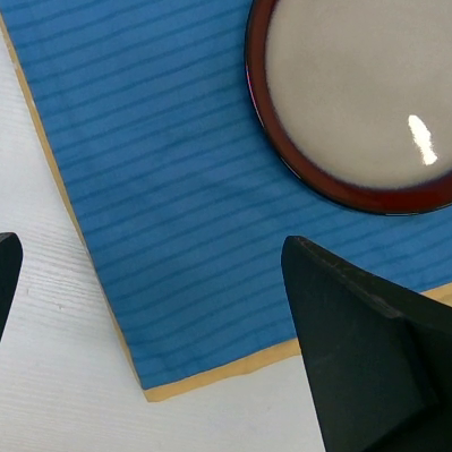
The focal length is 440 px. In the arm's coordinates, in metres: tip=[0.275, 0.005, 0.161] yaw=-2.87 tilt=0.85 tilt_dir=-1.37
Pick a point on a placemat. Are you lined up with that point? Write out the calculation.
Placemat: at (122, 7)
Where the gripper would land if lowered straight down: (142, 210)
Error right in the picture ≈ -0.013 m
Error up in the picture ≈ 0.131 m
Picture right, in the arm's axes = (cos(yaw), sin(yaw)) = (cos(-2.87), sin(-2.87)) = (-0.963, -0.268)
Picture up, in the arm's axes = (-sin(yaw), cos(yaw)) = (0.268, -0.963)
Move = error right × picture right + error up × picture up = -0.013 × (-0.963, -0.268) + 0.131 × (0.268, -0.963) = (0.048, -0.123) m
New position = tip + move = (0.275, 0.005) + (0.048, -0.123) = (0.323, -0.118) m
Length of the move = √(0.048² + (-0.123)²) = 0.132 m
Lined up (within 0.02 m)? 0.132 ≥ 0.02, so no
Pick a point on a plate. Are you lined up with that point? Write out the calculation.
Plate: at (390, 37)
Where the gripper would land if lowered straight down: (142, 210)
Error right in the picture ≈ 0.164 m
Error up in the picture ≈ 0.115 m
Picture right, in the arm's axes = (cos(yaw), sin(yaw)) = (cos(-2.87), sin(-2.87)) = (-0.963, -0.268)
Picture up, in the arm's axes = (-sin(yaw), cos(yaw)) = (0.268, -0.963)
Move = error right × picture right + error up × picture up = 0.164 × (-0.963, -0.268) + 0.115 × (0.268, -0.963) = (-0.127, -0.155) m
New position = tip + move = (0.275, 0.005) + (-0.127, -0.155) = (0.148, -0.150) m
Length of the move = √((-0.127)² + (-0.155)²) = 0.200 m
Lined up (within 0.02 m)? 0.200 ≥ 0.02, so no
